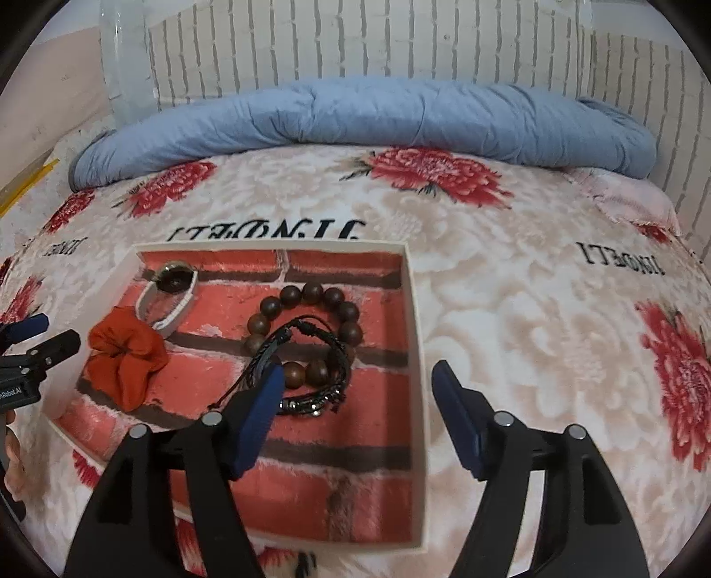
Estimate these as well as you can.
The rolled blue quilt at x=378, y=116 lies at roughly 496 mm from the camera.
Of the pair the white-walled tray at x=415, y=337 and the pale strap at x=171, y=289, the one farther out is the pale strap.
Of the two, the floral blanket at x=555, y=311 and the surface at x=305, y=465, the farther is the floral blanket at x=555, y=311.
The estimated depth of the orange scrunchie at x=126, y=355 from the camera is 156 mm.
The distance separating the surface at x=515, y=496 and the surface at x=403, y=181 is roughly 423 mm.
